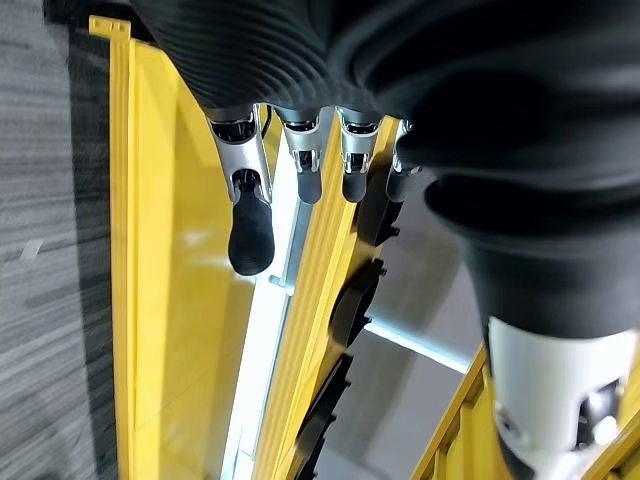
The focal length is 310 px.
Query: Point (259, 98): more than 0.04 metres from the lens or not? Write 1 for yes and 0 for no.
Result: 1
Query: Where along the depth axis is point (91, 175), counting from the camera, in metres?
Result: Around 0.62 metres.
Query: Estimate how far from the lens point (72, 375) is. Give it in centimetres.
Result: I'd estimate 76 centimetres.
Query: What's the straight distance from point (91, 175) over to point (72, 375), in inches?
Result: It comes to 19 inches.
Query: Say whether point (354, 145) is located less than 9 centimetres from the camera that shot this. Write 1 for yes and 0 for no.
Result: 0
